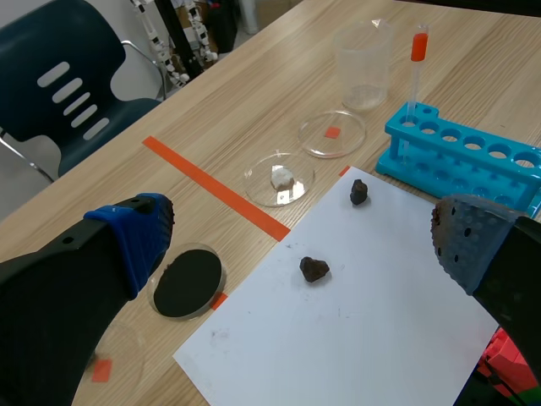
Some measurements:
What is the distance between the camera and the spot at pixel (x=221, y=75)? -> 62.2 centimetres
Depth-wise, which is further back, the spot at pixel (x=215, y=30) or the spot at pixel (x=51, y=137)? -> the spot at pixel (x=215, y=30)
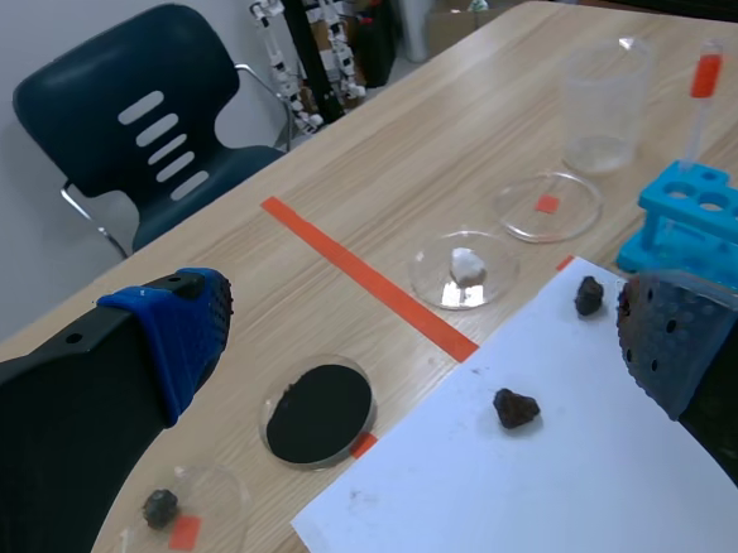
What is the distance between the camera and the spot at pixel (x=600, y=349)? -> 34.0 centimetres
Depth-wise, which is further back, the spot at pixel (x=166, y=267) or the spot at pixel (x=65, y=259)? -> the spot at pixel (x=65, y=259)
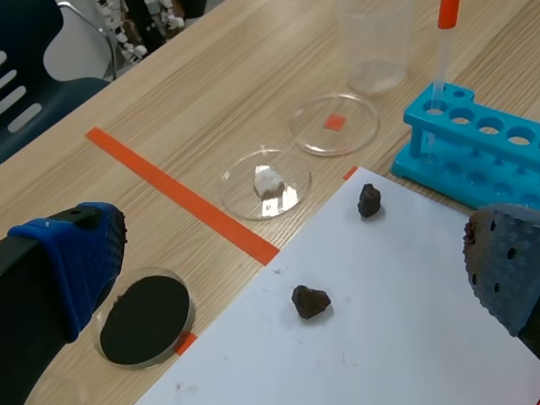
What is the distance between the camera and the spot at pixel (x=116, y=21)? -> 196.3 centimetres
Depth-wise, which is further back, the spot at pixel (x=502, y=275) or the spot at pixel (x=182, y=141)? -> the spot at pixel (x=182, y=141)
